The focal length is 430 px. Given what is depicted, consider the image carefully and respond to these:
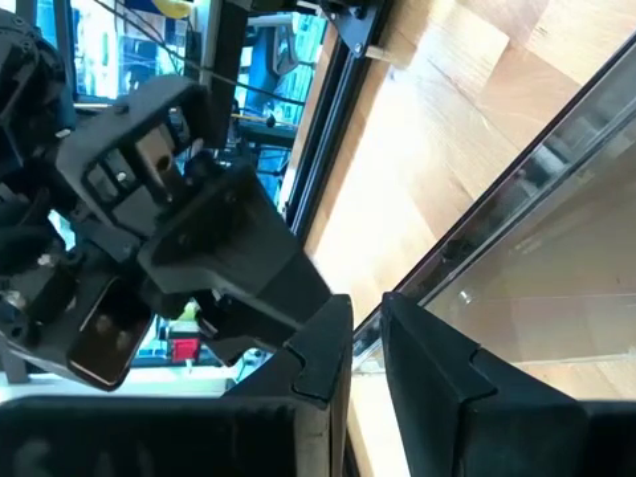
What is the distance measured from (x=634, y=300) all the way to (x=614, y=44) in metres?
0.126

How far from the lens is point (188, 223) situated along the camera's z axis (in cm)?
16.4

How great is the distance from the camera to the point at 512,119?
0.881ft

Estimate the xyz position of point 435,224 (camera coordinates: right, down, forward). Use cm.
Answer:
(9.2, -1.1, 33.8)

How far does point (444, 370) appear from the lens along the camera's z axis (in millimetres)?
67

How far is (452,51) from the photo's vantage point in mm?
329

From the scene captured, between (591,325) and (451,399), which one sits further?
(591,325)

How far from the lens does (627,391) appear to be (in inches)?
7.55

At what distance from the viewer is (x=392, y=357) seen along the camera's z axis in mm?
98

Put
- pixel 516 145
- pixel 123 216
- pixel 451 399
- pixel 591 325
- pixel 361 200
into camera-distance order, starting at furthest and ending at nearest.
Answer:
pixel 361 200 > pixel 516 145 > pixel 591 325 > pixel 123 216 > pixel 451 399

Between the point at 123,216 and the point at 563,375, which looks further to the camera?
the point at 563,375

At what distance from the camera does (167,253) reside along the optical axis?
0.533 ft

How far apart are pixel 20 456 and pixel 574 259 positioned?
24.5cm

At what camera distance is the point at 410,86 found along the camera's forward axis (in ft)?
1.256

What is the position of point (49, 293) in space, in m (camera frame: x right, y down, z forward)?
(-0.111, 0.023, 0.177)

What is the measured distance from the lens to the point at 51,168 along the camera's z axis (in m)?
0.212

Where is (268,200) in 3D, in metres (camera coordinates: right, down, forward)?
(-0.021, -0.016, 0.181)

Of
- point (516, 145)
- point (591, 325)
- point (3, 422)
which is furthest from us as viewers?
point (516, 145)

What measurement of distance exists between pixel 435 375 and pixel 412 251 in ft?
0.976

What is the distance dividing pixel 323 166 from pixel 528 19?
0.309 m

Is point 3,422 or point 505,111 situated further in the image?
point 505,111

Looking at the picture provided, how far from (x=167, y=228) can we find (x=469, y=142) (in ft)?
0.745

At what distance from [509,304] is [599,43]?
15.0 centimetres
